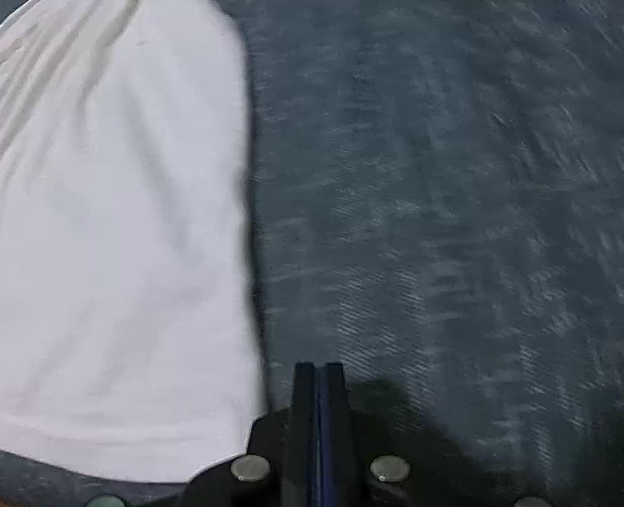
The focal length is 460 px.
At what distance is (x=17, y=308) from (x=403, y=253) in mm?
232

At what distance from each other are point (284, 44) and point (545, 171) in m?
0.166

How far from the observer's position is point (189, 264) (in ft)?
0.636

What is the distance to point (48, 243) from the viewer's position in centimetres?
25.5

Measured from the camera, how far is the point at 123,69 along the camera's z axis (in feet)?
1.001

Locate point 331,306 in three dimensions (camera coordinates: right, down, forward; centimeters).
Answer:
(0.7, 1.8, 15.7)

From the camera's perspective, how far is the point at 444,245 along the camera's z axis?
5.85 inches

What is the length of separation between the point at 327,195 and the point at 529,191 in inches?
3.00

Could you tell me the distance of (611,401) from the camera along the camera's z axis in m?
0.103

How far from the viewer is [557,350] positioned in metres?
0.117

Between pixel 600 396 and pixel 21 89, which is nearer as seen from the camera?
pixel 600 396

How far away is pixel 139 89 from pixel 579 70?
0.857 feet

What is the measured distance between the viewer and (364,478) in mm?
78

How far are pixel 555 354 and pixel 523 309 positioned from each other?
0.017 m

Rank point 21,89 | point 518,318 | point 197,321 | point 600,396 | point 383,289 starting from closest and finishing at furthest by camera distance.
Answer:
1. point 600,396
2. point 518,318
3. point 383,289
4. point 197,321
5. point 21,89

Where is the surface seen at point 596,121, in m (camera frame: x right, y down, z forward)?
(0.104, -0.049, 0.142)

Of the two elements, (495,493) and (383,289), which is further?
(383,289)

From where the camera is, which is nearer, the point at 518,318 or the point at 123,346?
the point at 518,318

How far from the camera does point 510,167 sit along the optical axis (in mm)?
150

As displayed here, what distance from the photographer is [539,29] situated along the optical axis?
0.172 m

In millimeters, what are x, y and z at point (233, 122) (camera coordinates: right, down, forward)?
(-39, -65, 223)

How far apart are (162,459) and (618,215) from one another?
0.185 m

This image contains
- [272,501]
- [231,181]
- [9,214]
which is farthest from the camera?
[9,214]
